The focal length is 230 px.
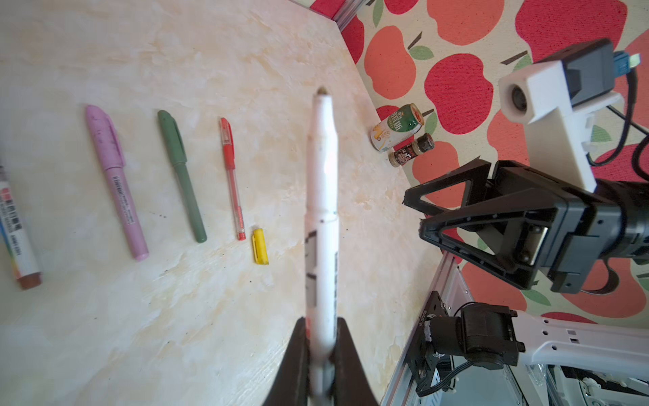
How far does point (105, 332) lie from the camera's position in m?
0.175

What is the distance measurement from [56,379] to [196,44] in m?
0.353

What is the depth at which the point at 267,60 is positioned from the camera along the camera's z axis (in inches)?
15.89

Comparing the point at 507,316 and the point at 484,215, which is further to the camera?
the point at 507,316

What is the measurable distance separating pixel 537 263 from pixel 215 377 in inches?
10.83

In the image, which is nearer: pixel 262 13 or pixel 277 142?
pixel 277 142

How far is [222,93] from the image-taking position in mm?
319

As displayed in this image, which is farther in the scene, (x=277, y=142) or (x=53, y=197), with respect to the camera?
(x=277, y=142)

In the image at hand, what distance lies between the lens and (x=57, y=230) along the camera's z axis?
17.5cm

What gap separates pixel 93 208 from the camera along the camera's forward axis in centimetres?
19.3

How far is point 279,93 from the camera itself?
39.8 cm

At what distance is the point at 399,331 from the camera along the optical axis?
0.412 m

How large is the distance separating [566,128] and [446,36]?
564 mm

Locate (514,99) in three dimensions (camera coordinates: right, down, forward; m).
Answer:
(0.142, -0.067, 0.166)

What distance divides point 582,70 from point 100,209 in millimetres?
361

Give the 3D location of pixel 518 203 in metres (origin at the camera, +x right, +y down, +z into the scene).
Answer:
(0.131, 0.004, 0.150)

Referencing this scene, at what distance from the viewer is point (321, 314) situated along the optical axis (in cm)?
7.0

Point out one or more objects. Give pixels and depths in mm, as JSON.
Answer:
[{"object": "white pen", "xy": [323, 168], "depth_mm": 59}]
